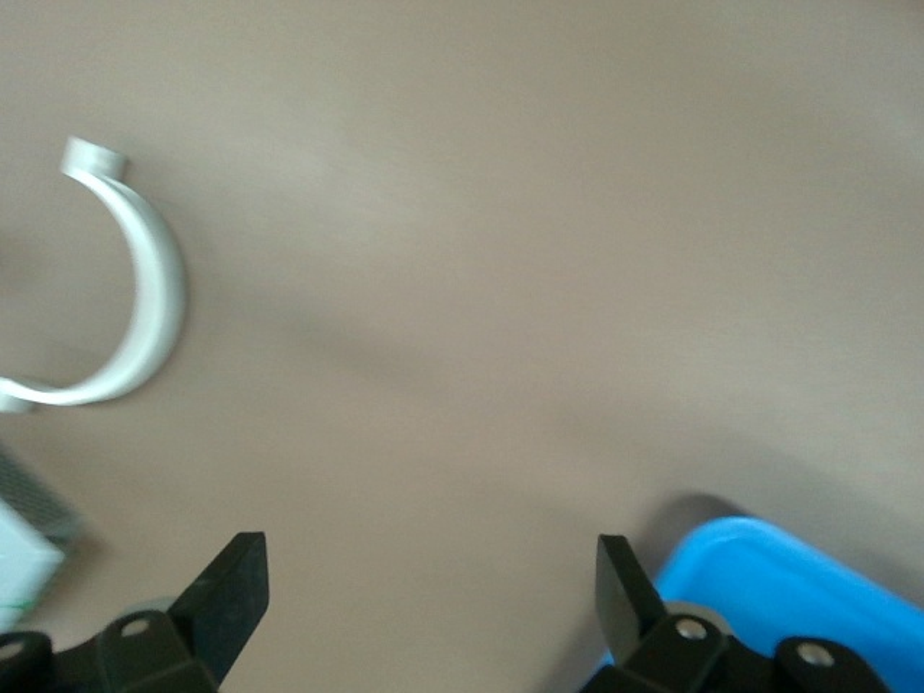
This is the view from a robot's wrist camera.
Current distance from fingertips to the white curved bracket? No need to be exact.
36 cm.
